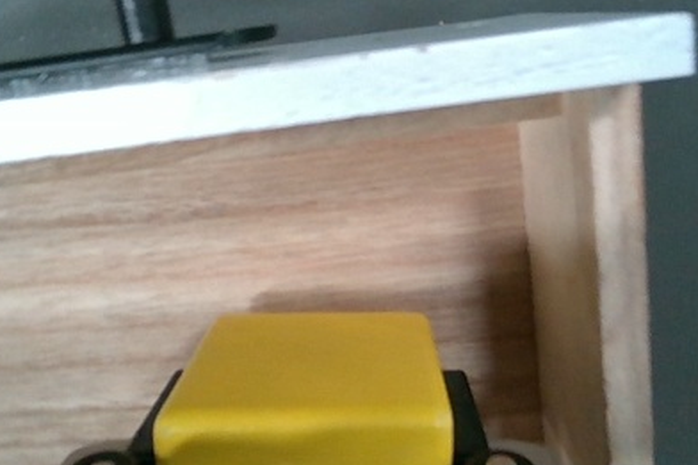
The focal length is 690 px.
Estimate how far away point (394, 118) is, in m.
0.157
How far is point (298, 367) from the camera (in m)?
0.132
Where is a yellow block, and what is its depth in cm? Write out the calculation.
Location: (303, 426)
Edge pixels: (157, 454), (451, 454)
Size in pixels = 451 − 157 = 294 px
Actual size ≈ 5.0 cm
Distance = focal length × actual size / size in pixels = 690 × 5.0 / 294 = 11.7 cm
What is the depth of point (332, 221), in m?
0.169
